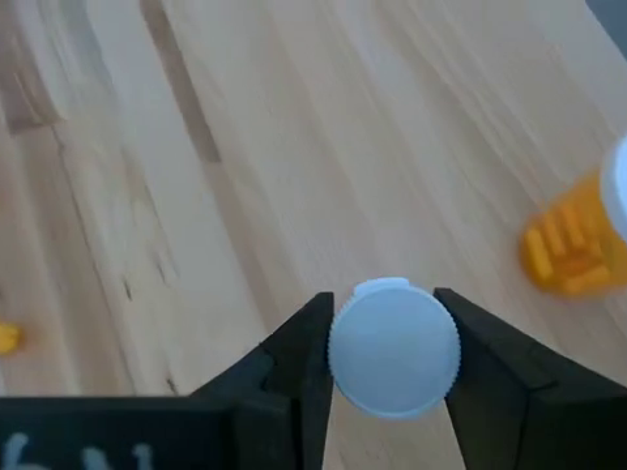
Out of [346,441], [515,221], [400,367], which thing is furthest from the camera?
[515,221]

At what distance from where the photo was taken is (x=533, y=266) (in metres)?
0.161

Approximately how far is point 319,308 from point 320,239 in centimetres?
7.9

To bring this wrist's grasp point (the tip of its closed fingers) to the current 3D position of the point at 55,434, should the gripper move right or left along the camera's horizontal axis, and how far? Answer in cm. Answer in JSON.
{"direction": "left", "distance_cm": 4.0}

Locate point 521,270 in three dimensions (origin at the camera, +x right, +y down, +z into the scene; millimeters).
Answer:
(84, 14, 164)

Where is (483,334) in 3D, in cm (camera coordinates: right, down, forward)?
(3.2, 1.9, 7.7)

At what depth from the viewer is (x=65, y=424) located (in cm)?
3.7

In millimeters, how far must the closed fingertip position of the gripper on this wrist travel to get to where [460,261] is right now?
71

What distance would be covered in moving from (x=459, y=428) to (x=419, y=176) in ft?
0.370

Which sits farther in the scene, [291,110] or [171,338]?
[171,338]

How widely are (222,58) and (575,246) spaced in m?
0.166

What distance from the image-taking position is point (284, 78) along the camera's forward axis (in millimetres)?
193

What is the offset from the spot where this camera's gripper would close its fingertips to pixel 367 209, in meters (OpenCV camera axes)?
(0.004, -0.030, 0.066)

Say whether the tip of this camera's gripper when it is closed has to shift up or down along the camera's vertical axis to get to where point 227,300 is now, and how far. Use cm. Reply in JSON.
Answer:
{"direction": "down", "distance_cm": 2.9}

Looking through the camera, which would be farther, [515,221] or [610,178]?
[515,221]

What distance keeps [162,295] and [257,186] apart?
173mm

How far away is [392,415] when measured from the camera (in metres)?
0.084

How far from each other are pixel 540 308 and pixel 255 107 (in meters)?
0.145

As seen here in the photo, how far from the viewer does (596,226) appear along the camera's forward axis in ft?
0.388

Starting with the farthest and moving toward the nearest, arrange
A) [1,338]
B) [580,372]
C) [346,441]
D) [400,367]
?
1. [1,338]
2. [346,441]
3. [400,367]
4. [580,372]

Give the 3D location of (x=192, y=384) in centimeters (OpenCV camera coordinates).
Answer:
(-8.2, 10.3, 29.6)

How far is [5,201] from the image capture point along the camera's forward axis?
0.338 m

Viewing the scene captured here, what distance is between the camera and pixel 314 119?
18.7 cm

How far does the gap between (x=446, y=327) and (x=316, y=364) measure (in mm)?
28

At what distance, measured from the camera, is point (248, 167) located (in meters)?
0.181

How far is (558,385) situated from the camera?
0.189 feet

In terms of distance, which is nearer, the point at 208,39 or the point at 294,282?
the point at 294,282
